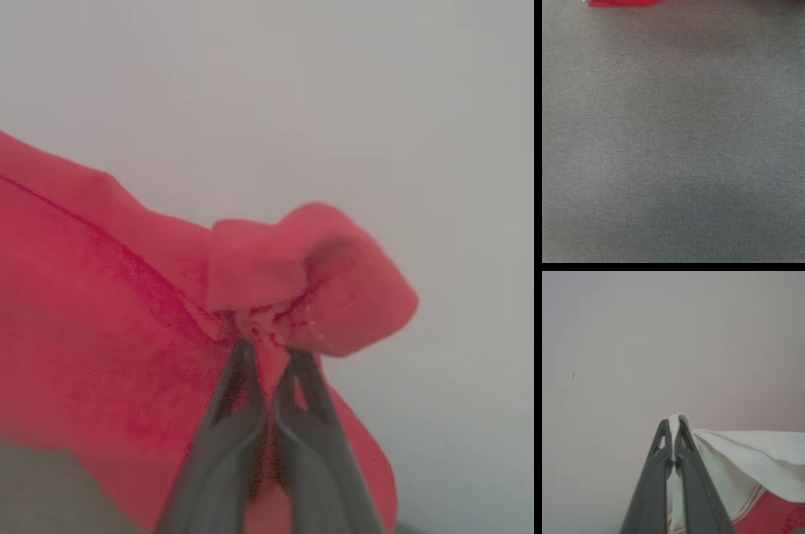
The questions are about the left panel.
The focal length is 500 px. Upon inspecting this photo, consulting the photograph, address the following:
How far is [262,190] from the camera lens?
331 mm

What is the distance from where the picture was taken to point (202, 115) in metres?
0.309

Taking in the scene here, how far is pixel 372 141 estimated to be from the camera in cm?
29.3

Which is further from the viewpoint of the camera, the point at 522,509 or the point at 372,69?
the point at 522,509

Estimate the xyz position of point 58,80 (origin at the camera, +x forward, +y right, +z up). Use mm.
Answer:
(318, -135, 121)

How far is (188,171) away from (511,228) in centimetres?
20.9

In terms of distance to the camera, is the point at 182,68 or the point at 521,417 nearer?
the point at 182,68

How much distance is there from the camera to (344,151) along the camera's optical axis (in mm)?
301

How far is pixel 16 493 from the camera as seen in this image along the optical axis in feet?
0.933

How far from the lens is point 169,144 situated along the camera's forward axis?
1.073ft

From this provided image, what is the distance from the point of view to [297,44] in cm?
27.1

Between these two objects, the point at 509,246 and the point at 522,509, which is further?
the point at 522,509

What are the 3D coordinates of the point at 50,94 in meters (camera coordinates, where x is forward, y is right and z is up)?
(0.326, -0.145, 0.115)

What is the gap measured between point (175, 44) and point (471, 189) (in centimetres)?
19.4

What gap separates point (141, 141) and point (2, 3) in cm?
11.5

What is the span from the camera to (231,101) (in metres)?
0.300

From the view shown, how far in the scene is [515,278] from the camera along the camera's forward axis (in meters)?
0.325

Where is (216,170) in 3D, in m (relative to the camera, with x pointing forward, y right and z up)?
(0.330, -0.033, 0.064)

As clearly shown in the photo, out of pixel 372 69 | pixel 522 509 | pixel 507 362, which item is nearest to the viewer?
pixel 372 69

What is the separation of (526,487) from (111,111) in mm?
466

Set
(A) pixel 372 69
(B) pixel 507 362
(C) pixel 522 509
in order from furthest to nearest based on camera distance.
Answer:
(C) pixel 522 509
(B) pixel 507 362
(A) pixel 372 69

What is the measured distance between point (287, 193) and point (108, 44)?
143mm

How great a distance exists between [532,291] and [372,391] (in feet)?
0.504
